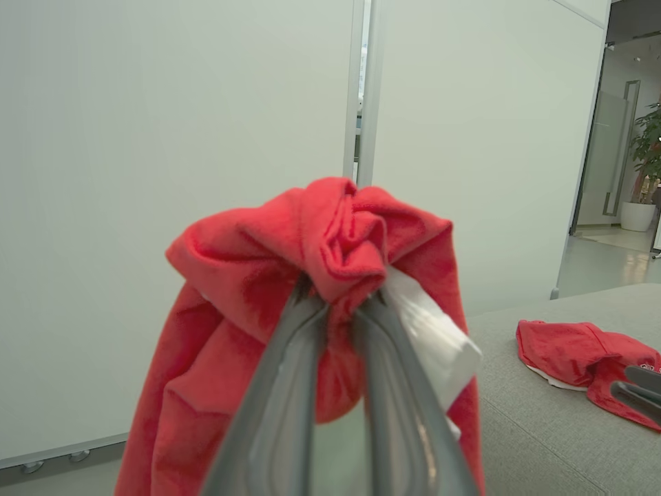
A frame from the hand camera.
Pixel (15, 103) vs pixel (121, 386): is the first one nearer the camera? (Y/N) Y
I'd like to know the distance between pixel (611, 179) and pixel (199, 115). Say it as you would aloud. Four hundred ninety-five centimetres
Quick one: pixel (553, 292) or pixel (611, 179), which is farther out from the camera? Pixel (611, 179)
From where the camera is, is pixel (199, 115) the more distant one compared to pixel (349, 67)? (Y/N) N
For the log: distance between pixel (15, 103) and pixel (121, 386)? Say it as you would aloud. Fifty-eight centimetres
